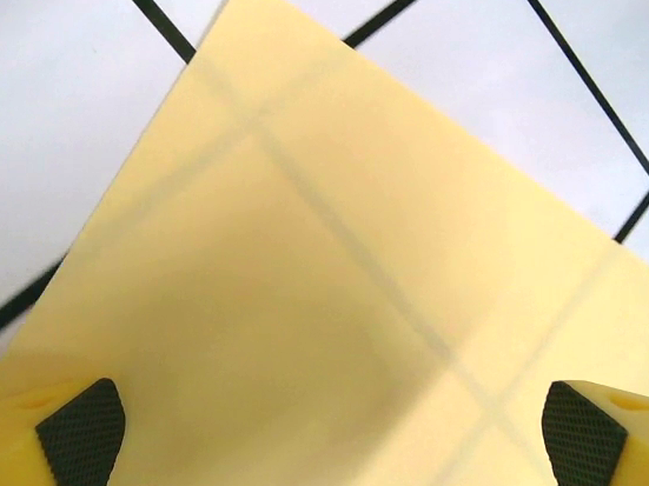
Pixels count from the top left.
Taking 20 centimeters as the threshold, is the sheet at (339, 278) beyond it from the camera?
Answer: Nope
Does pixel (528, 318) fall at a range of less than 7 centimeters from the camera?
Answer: Nope
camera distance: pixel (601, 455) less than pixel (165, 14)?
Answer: Yep
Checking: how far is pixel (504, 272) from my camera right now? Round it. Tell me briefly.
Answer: The depth is 13 centimeters.
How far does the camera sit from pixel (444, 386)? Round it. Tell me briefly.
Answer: About 12 centimeters.
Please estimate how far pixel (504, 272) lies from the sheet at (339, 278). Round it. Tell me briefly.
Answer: Roughly 5 centimeters in a straight line.
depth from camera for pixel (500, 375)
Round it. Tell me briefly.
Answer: Pixel (500, 375) sits about 13 centimeters away.
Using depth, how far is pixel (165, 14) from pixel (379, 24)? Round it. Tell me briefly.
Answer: About 6 centimeters apart.
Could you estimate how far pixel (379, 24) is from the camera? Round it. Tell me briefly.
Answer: Close to 12 centimeters.
